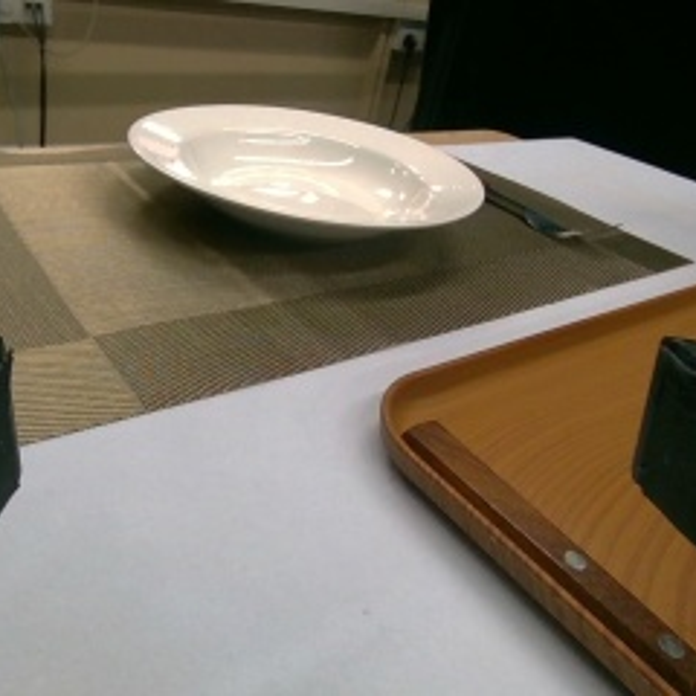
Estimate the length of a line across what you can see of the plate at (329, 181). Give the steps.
Real size ≈ 19.7 cm
Opposite edges: (132, 143), (478, 206)
Size in the image = sqrt((478 - 132)^2 + (206 - 143)^2) = 352 px
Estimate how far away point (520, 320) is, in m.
0.32
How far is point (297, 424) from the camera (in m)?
0.22
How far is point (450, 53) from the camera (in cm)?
156.7
